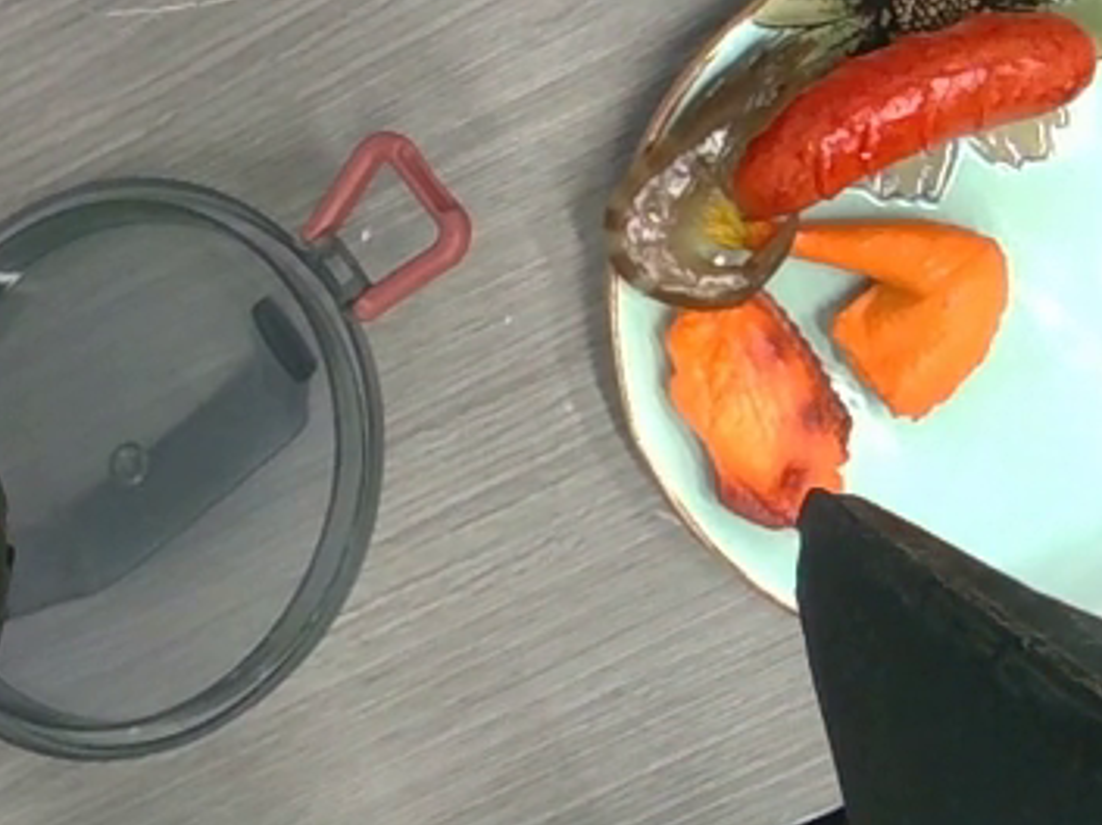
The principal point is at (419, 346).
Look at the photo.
how far is the top lid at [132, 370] from the camera along each axis (x right, y down, z forward)? give three numbers in metres.

(-0.080, 0.007, 0.378)

position of the red sausage wrt camera, x right, y down, z forward, units metres?

(0.131, -0.064, 0.326)

